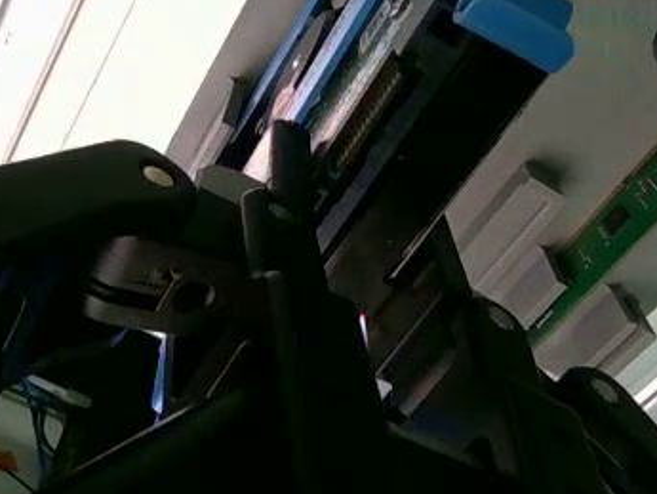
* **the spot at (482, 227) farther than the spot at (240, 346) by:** 7.5 inches
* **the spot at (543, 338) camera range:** 11.4 inches
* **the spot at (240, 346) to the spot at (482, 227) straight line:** 8.0 inches
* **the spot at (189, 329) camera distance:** 4.5 inches
